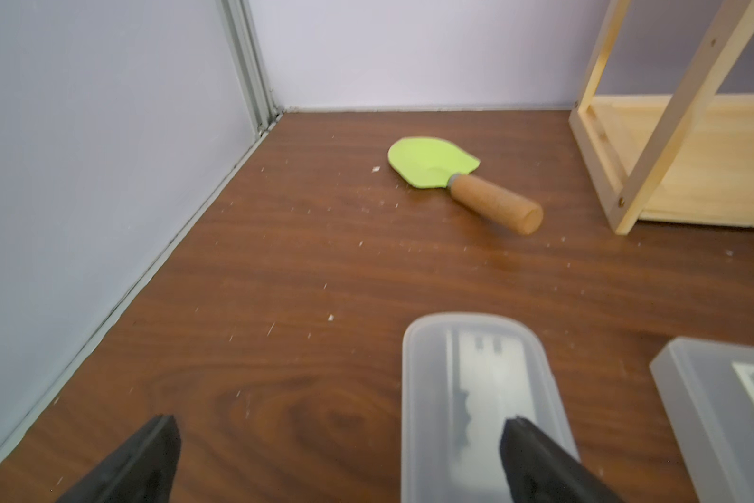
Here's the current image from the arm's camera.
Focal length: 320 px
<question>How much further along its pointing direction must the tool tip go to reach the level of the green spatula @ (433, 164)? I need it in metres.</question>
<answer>0.258 m</answer>
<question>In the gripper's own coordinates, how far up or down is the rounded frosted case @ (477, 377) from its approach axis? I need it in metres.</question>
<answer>0.057 m down</answer>
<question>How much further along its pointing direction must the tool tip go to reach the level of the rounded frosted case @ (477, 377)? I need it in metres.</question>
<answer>0.063 m</answer>
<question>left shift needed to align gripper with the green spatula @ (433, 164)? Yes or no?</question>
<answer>no</answer>
